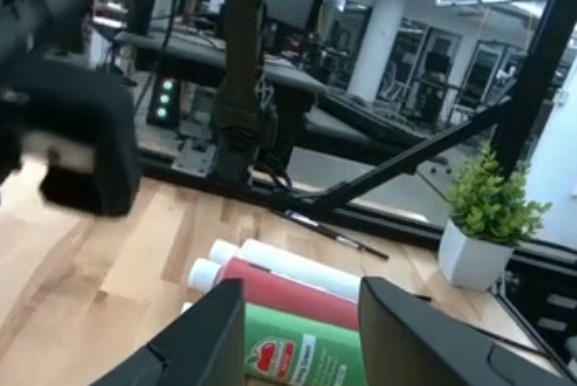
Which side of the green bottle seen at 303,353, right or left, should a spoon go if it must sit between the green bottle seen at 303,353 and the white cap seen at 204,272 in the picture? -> left
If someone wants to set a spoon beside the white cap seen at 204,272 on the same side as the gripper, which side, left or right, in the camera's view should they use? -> right
